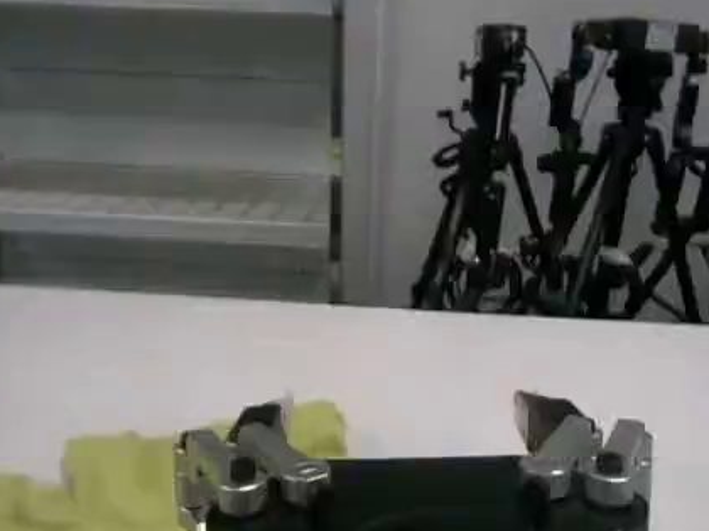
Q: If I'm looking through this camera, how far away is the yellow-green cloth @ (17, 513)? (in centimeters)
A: Along the camera's viewing axis, the yellow-green cloth @ (17, 513) is 27.5 cm out.
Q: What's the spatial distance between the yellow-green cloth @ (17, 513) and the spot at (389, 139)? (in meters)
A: The spot at (389, 139) lies at a distance from the yellow-green cloth @ (17, 513) of about 1.213 m.
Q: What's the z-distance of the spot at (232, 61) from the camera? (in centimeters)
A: Along the camera's viewing axis, the spot at (232, 61) is 125.4 cm out.
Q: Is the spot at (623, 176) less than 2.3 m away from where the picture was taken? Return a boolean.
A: true
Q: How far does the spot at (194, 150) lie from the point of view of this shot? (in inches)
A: From the viewpoint of this photo, the spot at (194, 150) is 52.0 in away.
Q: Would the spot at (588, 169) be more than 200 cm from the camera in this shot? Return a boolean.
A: false
